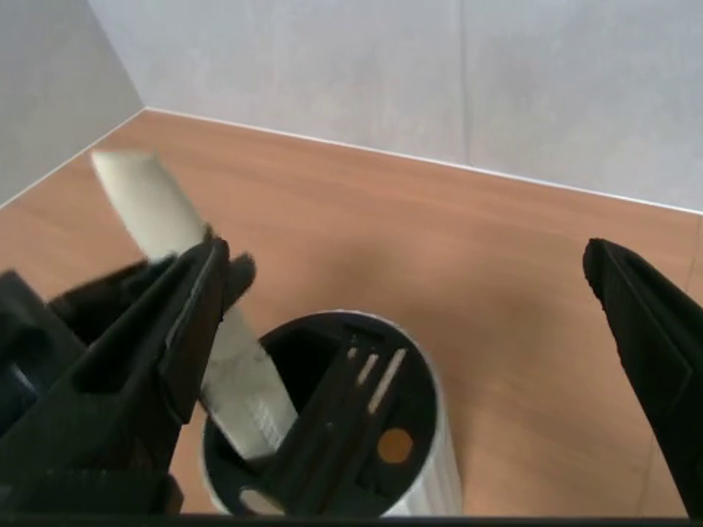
I'd like to know the distance between the spot at pixel (343, 486) and the spot at pixel (170, 120). In metres, please. Number only.
Answer:
1.031
Of the spot at pixel (343, 486) and the spot at pixel (170, 120), which has the smaller depth?
Answer:
spot at pixel (343, 486)
Say which is nearer to the lens: the spot at pixel (186, 147) or the spot at pixel (510, 442).
Answer:
spot at pixel (510, 442)
Length of the straight line joining the spot at pixel (186, 147) and the spot at pixel (510, 442)? In metres, please. Number only.
Answer:
0.875
In this image, which is closer: the spot at pixel (399, 388) or the spot at pixel (387, 85)?
Answer:
spot at pixel (399, 388)
Measure the straight-line distance from the spot at pixel (387, 85) to the spot at pixel (469, 183). In metres, please. Number only.
Answer:
0.199
How far into the scene is the spot at pixel (469, 183), counting from the camera? In metres, please. Number only.
Answer:
0.754
